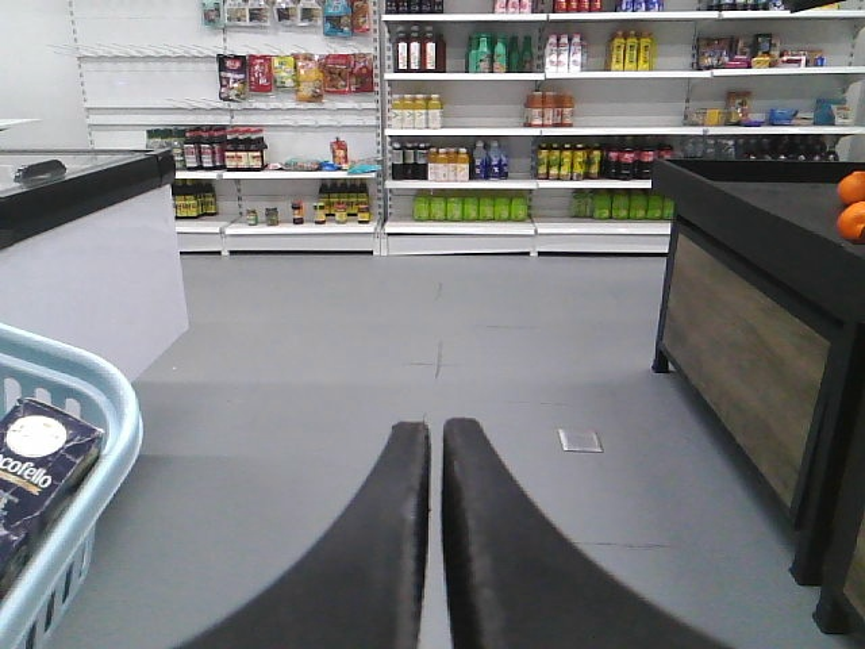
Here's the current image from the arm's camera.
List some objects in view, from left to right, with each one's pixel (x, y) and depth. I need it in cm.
black packaged product: [46, 450], 30.0 cm
light blue plastic basket: [79, 381], 35.1 cm
hanging snack bag: [233, 68], 397.4 cm
hanging snack bag: [261, 81], 401.0 cm
hanging snack bag: [284, 76], 399.3 cm
hanging snack bag: [310, 87], 401.1 cm
hanging snack bag: [337, 68], 397.4 cm
hanging snack bag: [338, 148], 408.5 cm
hanging snack bag: [362, 77], 399.0 cm
yellow bottle: [618, 42], 372.0 cm
yellow bottle: [631, 56], 373.7 cm
yellow bottle: [646, 42], 369.9 cm
orange fruit: [850, 189], 160.1 cm
orange fruit: [850, 222], 126.4 cm

